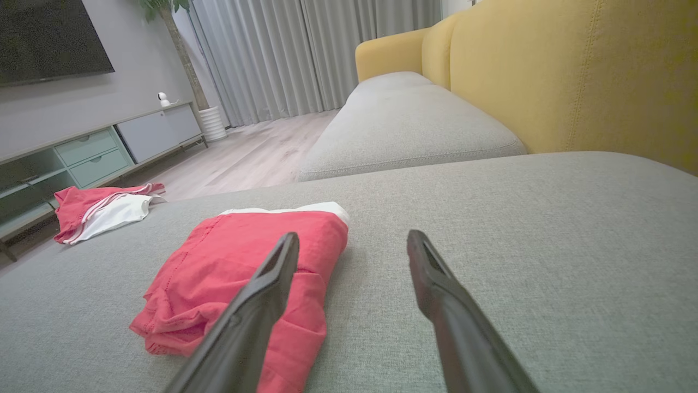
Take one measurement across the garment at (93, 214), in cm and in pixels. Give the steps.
Physical span ≈ 15.8 cm
Edge pixels: (57, 216), (147, 212)
Apparent span = √((147 − 57)² + (216 − 212)²) = 90 px
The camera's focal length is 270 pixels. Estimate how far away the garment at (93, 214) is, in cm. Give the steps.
Distance from the camera = focal length × physical span ÷ apparent span = 270 × 15.8 ÷ 90 = 47.4 cm
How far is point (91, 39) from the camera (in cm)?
203.9
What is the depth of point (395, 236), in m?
0.278
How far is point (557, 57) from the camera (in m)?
0.489
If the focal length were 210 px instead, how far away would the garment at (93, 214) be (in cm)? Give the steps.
Distance from the camera = focal length × physical span ÷ apparent span = 210 × 15.8 ÷ 90 = 36.9 cm
